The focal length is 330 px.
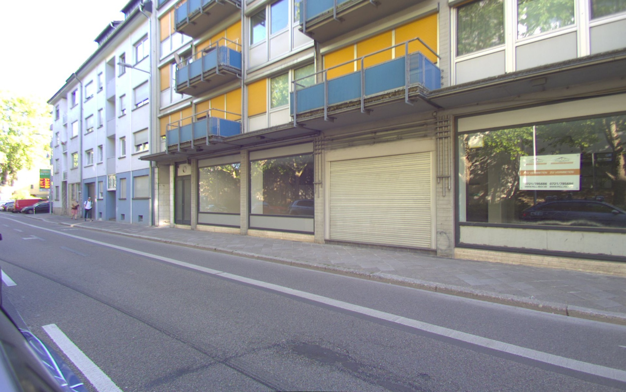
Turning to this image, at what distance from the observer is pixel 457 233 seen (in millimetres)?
7802

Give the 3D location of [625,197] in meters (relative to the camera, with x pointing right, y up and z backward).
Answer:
(15.48, -0.12, -15.85)

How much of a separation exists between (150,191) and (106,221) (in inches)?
356

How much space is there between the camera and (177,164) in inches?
671

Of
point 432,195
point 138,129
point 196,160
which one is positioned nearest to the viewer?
point 432,195

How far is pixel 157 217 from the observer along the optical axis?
60.4 feet

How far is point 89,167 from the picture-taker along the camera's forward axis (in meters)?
27.6

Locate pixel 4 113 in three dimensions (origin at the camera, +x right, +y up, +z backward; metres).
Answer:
(-69.14, 18.02, -74.08)

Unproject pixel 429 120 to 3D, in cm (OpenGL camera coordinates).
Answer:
(309, 185, -830)

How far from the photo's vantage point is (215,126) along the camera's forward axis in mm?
12313

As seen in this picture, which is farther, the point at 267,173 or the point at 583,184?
the point at 267,173

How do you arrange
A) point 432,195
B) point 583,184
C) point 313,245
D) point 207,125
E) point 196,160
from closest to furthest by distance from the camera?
point 583,184, point 432,195, point 313,245, point 207,125, point 196,160

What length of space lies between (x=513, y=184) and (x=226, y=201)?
13.3m

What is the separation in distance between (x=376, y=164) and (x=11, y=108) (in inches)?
3794

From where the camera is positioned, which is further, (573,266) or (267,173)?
(267,173)

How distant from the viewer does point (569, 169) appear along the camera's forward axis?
6.45 metres

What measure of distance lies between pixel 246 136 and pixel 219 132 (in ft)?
4.88

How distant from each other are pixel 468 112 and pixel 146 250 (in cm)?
1038

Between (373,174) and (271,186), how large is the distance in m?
10.9

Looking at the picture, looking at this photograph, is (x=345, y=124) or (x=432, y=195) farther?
(x=345, y=124)

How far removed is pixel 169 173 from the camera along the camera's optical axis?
1891 cm

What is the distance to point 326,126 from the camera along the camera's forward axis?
9797 millimetres

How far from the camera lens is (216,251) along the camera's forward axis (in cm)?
1027
